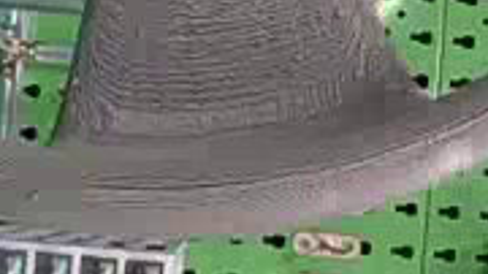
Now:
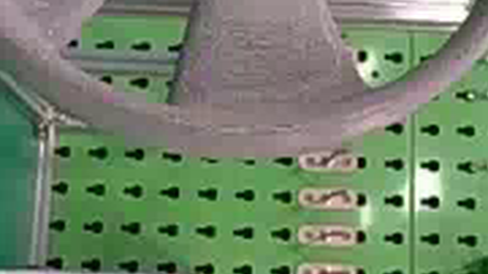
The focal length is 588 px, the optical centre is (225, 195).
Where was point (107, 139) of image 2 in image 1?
hidden
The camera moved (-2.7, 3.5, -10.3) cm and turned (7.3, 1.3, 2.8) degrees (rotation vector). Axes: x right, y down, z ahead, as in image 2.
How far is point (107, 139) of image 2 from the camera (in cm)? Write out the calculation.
In image 1: hidden, so can't triangulate
Estimated depth ≈ 79.5 cm
